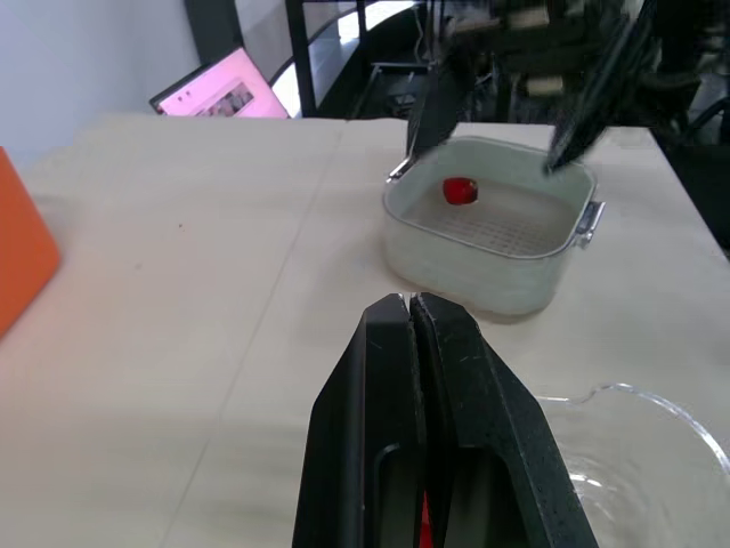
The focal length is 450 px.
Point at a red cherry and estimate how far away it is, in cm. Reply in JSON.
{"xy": [460, 188], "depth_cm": 41.7}
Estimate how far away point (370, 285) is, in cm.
38.7
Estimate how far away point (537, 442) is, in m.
0.060
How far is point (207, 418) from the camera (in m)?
0.302
